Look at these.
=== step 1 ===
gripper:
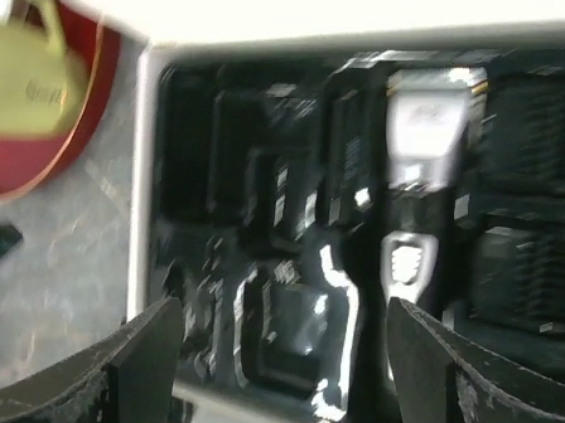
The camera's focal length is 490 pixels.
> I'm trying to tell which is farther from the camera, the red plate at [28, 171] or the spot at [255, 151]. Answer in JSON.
{"result": "red plate at [28, 171]"}
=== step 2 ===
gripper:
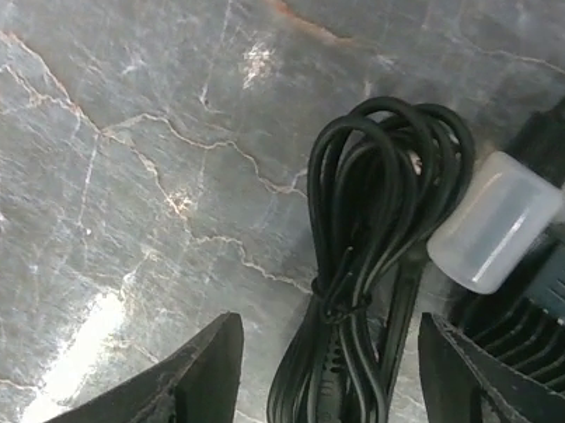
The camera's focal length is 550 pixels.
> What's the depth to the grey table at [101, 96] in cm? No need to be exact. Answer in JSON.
{"result_cm": 16}
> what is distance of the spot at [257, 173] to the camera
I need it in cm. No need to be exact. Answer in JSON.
{"result_cm": 15}
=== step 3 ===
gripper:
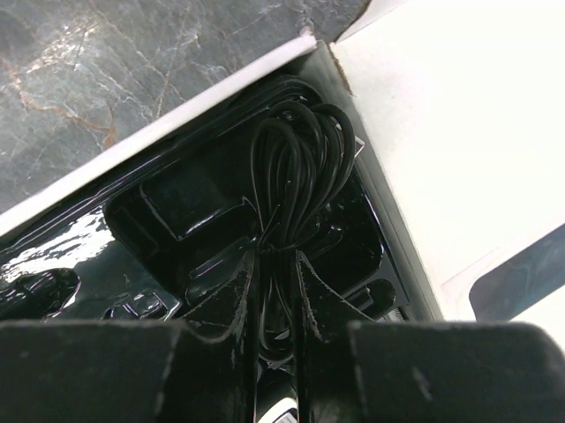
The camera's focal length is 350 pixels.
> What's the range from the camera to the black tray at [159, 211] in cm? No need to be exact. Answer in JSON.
{"result_cm": 18}
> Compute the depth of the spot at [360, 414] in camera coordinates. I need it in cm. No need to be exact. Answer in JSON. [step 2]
{"result_cm": 15}
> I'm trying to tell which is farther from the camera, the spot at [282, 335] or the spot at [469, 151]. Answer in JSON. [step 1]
{"result": "spot at [282, 335]"}
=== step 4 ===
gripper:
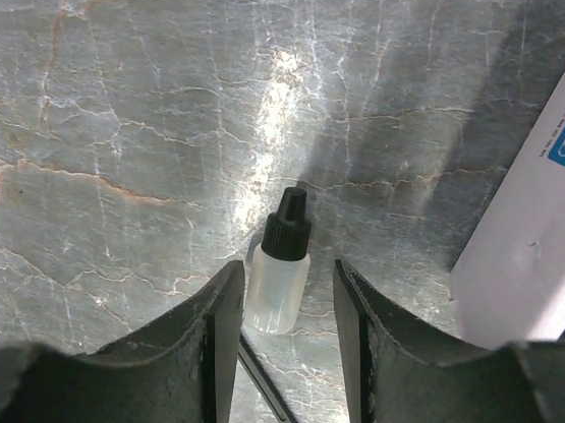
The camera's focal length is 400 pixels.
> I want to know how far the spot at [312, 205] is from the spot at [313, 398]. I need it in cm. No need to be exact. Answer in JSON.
{"result_cm": 9}
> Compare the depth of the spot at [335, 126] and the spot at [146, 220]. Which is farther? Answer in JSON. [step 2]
{"result": "spot at [146, 220]"}
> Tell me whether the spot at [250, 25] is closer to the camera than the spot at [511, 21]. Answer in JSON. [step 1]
{"result": false}
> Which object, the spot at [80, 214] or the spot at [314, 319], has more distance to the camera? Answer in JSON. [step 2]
{"result": "spot at [80, 214]"}
